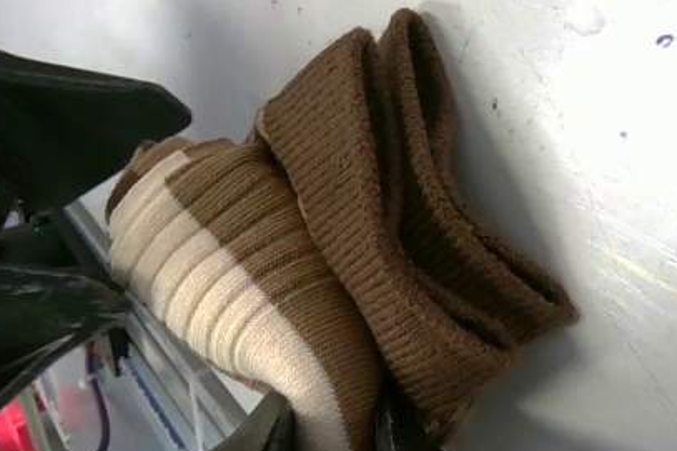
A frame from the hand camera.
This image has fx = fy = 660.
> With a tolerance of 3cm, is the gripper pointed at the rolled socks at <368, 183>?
no
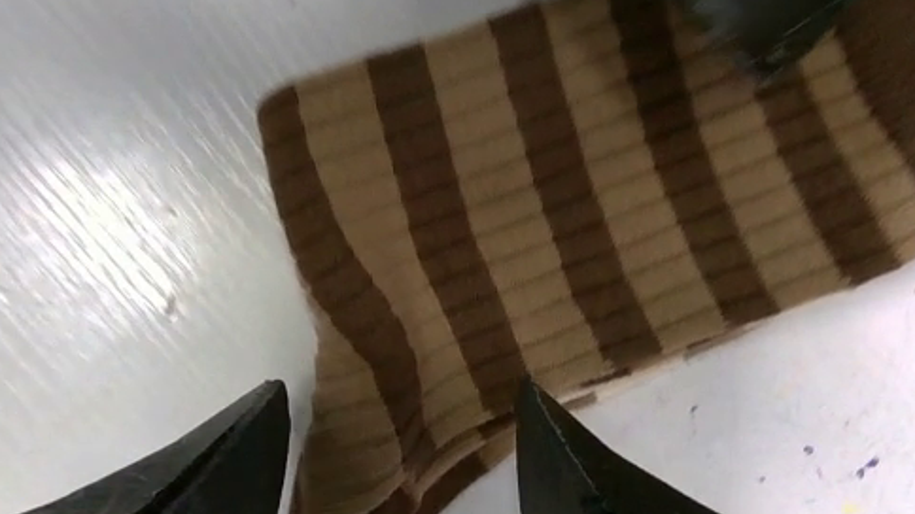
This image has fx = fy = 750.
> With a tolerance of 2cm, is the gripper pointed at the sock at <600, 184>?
no
